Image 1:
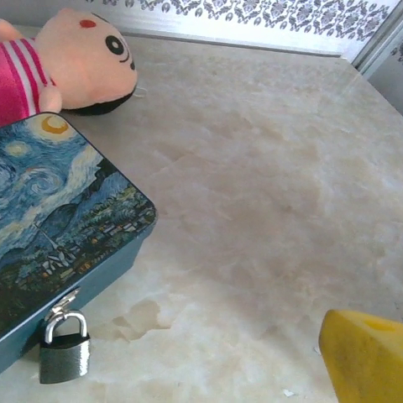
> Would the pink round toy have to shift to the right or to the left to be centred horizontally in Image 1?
right
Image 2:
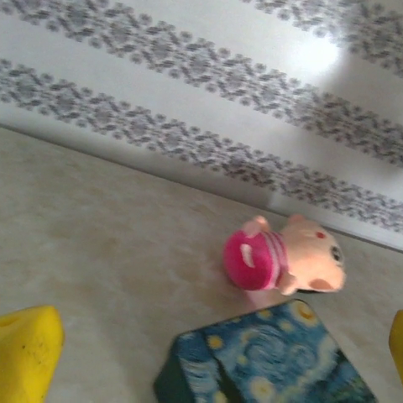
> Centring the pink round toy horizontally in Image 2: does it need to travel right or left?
left
